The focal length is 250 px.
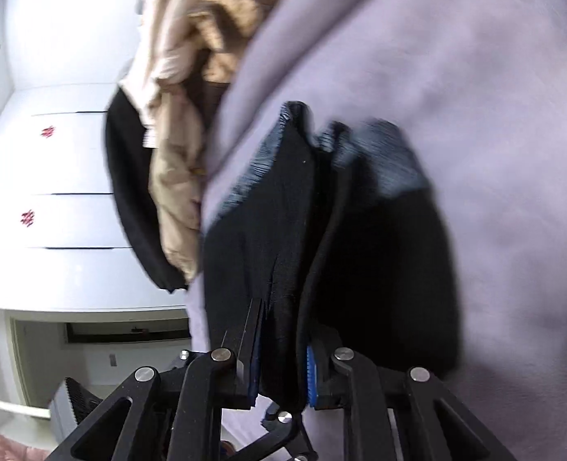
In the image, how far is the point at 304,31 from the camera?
0.656 ft

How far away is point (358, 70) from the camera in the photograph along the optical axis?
17.2 centimetres

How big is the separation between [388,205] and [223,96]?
37.9 centimetres

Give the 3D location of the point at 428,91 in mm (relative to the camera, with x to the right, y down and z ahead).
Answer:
(98, -96, 131)

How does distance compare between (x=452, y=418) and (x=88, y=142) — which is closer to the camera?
(x=452, y=418)

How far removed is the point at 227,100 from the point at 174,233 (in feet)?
1.009

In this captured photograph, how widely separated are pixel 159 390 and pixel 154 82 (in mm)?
453

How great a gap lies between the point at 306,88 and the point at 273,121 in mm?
69

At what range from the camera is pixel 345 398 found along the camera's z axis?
0.194ft

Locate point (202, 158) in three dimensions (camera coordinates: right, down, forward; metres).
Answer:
(-0.163, -0.147, 0.477)

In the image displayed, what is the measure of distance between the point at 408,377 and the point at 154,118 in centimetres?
48.4

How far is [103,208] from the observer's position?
4.365ft

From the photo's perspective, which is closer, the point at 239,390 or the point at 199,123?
the point at 239,390

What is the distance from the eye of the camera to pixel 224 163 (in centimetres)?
42.3

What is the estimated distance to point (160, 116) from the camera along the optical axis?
1.218ft

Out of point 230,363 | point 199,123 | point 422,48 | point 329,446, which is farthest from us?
point 199,123

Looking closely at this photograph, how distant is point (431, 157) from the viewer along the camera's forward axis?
14.1 centimetres

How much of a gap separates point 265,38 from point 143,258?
0.595m

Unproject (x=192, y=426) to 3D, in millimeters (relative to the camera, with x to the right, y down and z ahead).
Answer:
(-22, 46, 43)

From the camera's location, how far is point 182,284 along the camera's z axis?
25.99 inches

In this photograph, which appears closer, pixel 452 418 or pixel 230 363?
pixel 452 418

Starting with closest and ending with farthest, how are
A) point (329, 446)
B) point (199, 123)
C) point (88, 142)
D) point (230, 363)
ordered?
point (230, 363), point (329, 446), point (199, 123), point (88, 142)

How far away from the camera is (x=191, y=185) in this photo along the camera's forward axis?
49.3cm
